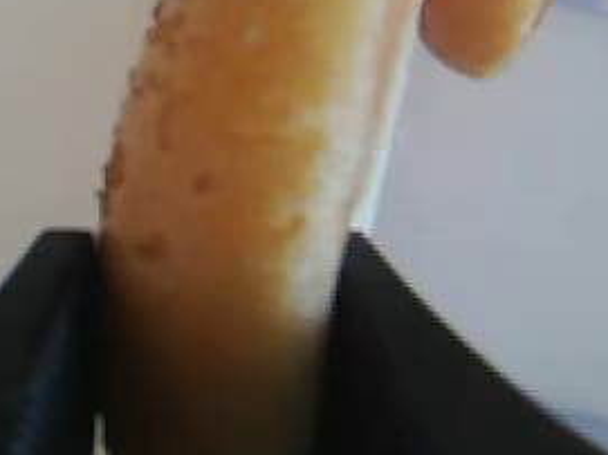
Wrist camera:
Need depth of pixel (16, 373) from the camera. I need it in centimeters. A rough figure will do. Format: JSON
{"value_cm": 9}
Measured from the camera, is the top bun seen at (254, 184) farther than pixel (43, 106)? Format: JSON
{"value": false}
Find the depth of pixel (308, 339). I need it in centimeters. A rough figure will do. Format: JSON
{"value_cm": 10}
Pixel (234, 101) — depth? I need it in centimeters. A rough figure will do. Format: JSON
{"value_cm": 10}
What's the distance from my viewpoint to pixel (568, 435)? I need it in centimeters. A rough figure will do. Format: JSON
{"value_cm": 8}
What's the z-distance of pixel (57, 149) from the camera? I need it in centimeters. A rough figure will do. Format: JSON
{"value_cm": 33}
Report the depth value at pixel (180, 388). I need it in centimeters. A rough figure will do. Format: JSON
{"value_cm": 10}
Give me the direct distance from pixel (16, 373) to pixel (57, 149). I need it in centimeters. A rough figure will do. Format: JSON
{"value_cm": 25}
